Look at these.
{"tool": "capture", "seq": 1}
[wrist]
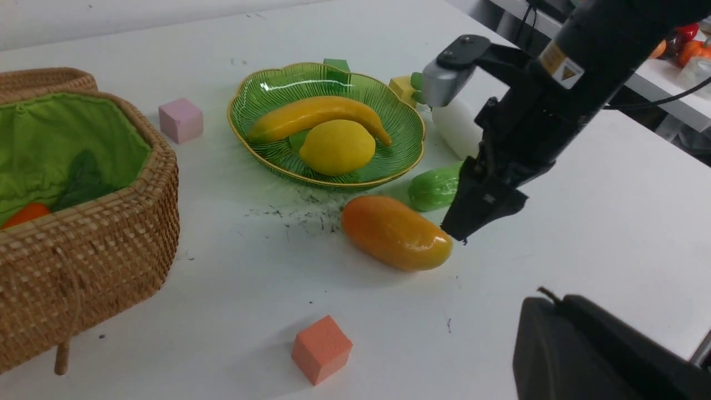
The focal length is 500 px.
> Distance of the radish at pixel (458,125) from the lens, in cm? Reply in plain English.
I'd estimate 67.0 centimetres.
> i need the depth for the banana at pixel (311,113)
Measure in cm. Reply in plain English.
About 62.8 centimetres.
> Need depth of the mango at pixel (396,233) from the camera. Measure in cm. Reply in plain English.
49.7 centimetres.
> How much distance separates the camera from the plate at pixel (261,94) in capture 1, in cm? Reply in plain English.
66.2 centimetres or so.
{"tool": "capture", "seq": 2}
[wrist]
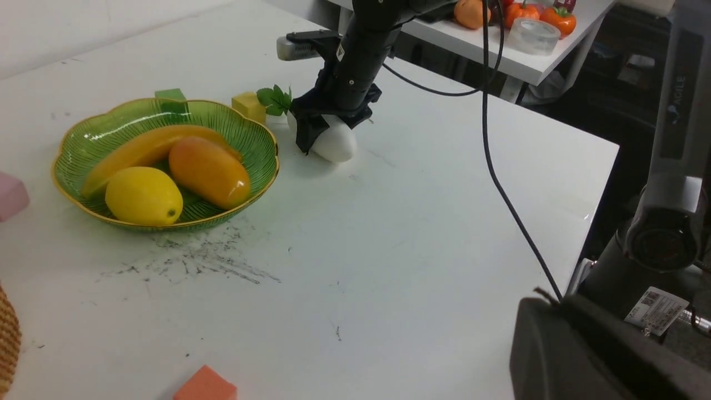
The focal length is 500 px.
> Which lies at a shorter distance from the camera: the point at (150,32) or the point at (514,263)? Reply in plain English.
It's the point at (514,263).
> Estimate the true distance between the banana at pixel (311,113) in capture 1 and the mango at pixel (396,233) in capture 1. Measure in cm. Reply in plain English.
roughly 21.7 centimetres
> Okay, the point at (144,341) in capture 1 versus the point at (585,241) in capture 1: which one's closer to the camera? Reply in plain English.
It looks like the point at (144,341) in capture 1 is nearer.
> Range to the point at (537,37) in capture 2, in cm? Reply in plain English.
I'd estimate 110.4 centimetres.
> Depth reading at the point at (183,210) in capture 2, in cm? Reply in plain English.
I'd estimate 58.6 centimetres.
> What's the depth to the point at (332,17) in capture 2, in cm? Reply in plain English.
Its depth is about 133.9 centimetres.
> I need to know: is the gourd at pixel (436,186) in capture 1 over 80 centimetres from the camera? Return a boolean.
False
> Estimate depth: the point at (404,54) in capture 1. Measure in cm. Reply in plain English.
About 89.3 centimetres from the camera.
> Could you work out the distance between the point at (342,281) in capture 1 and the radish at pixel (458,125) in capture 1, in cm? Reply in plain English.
approx 28.7 centimetres
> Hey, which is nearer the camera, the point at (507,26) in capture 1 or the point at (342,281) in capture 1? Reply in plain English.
Looks like the point at (342,281) in capture 1.
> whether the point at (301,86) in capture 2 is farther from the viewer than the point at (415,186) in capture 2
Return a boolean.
True
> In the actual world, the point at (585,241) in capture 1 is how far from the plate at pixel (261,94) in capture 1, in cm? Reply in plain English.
Somewhere around 45.5 centimetres.
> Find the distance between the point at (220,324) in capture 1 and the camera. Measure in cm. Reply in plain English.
It's roughly 44.2 centimetres from the lens.
